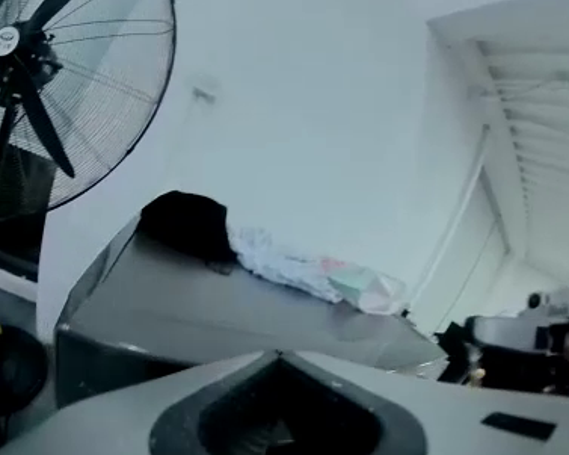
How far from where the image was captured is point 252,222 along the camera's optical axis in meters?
0.931

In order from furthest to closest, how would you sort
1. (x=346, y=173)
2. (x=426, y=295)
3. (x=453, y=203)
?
(x=426, y=295) → (x=453, y=203) → (x=346, y=173)

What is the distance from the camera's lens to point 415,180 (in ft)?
4.289

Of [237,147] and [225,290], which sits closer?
[225,290]

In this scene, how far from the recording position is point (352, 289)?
42.3 centimetres

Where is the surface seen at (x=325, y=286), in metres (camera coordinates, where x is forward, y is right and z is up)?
(0.413, 0.076, -0.110)

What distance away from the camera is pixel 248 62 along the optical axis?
74.6 centimetres

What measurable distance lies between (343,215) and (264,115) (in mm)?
601

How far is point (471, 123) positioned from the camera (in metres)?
1.461

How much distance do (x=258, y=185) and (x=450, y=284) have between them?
8.379ft

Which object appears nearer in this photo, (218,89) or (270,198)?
(218,89)

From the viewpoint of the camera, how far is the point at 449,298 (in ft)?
7.737

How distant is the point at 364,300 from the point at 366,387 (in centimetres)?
38.4

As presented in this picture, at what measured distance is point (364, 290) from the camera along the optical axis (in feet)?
1.360

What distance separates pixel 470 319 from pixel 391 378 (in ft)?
0.501

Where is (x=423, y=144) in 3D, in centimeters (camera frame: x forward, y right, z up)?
(125.3, 85.7, 51.8)

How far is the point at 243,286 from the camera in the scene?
29.9 centimetres

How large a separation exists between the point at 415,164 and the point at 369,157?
1.351 ft

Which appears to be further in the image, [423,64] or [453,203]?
[453,203]

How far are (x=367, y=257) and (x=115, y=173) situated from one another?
1.298m

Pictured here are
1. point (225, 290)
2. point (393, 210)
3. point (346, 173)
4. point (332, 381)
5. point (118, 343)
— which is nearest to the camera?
point (332, 381)

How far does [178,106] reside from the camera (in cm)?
70.1

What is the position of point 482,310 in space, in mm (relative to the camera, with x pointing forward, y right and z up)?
(3235, 3587, -1460)
